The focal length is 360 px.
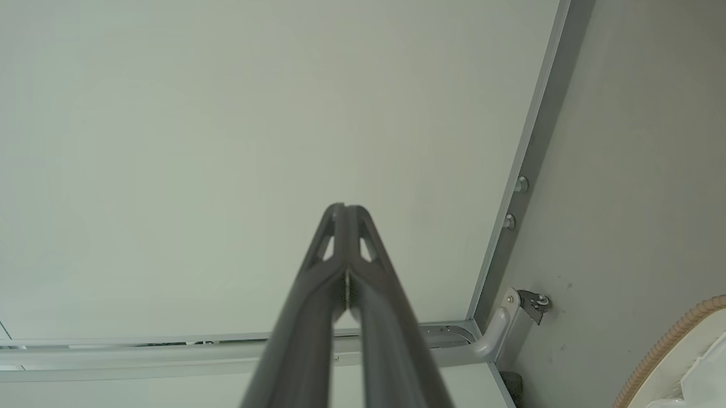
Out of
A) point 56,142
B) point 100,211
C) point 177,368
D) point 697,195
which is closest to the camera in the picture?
point 697,195

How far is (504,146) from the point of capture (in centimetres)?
71.8

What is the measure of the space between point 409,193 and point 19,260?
0.82 m

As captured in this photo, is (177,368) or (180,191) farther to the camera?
(177,368)

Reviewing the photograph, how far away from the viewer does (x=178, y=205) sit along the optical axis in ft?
2.18

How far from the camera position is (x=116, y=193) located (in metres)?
0.63

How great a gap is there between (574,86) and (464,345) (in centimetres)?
63.2

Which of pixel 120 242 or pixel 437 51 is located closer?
pixel 437 51

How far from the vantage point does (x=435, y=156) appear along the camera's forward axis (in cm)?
70.8

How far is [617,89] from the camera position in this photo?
1.899ft

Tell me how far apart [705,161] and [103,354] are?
3.691 ft

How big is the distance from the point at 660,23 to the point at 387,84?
1.292 ft

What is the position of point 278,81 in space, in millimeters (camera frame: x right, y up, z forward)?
(-142, 206, 585)

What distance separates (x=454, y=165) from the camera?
725 mm

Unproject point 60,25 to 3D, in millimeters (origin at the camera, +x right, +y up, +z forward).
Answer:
(-456, 270, 476)

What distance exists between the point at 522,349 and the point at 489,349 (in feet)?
0.32

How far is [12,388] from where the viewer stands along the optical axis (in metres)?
0.68

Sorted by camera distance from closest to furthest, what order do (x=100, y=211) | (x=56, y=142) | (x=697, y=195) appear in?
(x=697, y=195)
(x=56, y=142)
(x=100, y=211)

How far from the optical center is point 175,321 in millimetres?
830

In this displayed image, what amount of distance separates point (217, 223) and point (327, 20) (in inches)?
17.23

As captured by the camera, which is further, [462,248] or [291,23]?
[462,248]

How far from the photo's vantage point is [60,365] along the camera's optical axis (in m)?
0.74

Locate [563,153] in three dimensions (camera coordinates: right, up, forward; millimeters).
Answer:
(386, 97, 709)
